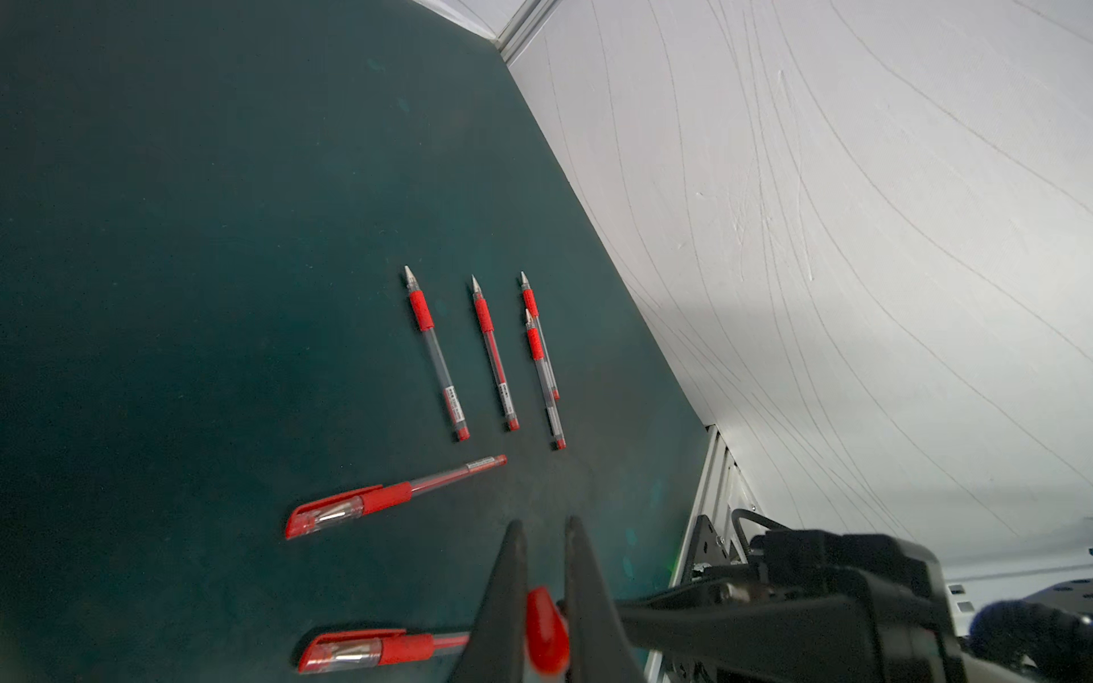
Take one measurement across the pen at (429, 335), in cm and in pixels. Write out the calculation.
True size ≈ 13.4 cm
Edges: (406, 266), (464, 439)
Apparent size = √((464 − 406)² + (439 − 266)²) = 182 px
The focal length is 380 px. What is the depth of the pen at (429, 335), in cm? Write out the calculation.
Depth = focal length × true size / apparent size = 380 × 13.4 / 182 = 28.0 cm
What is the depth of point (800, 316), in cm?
56.0
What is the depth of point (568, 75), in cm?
65.0
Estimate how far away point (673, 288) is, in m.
0.647
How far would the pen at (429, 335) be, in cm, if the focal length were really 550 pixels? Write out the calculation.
Depth = focal length × true size / apparent size = 550 × 13.4 / 182 = 40.5 cm
